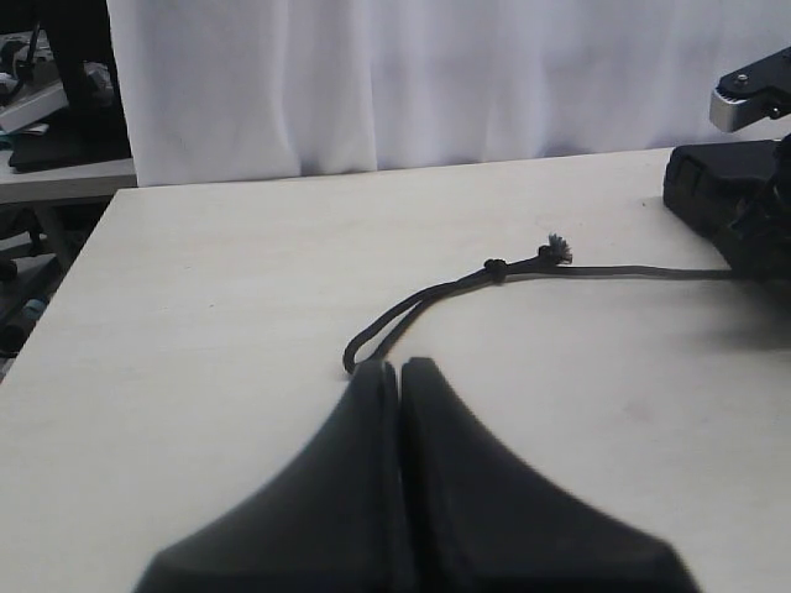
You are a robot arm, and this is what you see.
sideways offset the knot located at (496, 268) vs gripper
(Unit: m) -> Roughly 0.081 m to the right.
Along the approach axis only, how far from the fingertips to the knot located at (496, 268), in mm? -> The knot located at (496, 268) is 358 mm ahead.
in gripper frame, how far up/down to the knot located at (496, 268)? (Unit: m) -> Move 0.100 m down.
